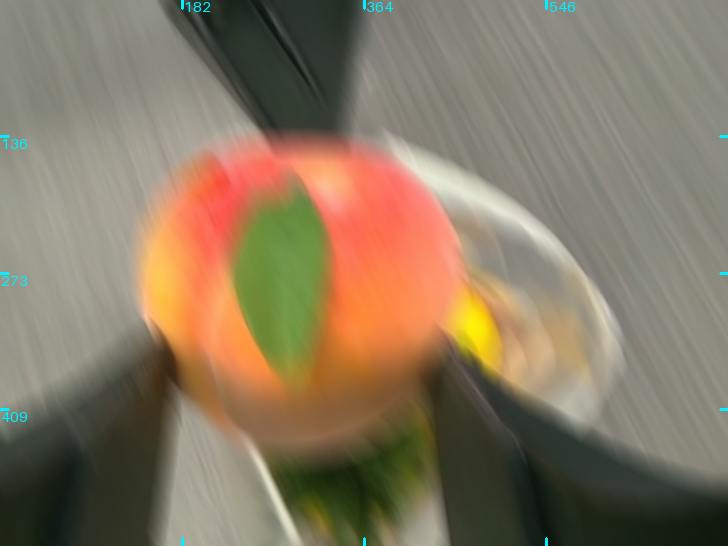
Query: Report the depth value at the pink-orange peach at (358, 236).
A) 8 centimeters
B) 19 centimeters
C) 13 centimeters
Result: C
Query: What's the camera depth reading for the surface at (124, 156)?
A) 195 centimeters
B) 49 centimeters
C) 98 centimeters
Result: B
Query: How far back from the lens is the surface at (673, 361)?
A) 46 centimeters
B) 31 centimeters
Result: A
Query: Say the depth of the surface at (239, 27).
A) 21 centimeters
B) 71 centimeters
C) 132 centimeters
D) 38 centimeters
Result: A
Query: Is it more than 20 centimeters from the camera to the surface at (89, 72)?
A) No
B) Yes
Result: B
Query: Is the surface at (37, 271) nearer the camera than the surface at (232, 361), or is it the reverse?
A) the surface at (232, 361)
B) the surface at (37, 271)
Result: A
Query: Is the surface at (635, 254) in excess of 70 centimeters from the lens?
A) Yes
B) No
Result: B
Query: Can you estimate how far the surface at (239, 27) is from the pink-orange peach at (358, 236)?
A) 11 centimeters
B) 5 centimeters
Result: A
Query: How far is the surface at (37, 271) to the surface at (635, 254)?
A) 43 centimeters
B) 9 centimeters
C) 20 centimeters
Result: A
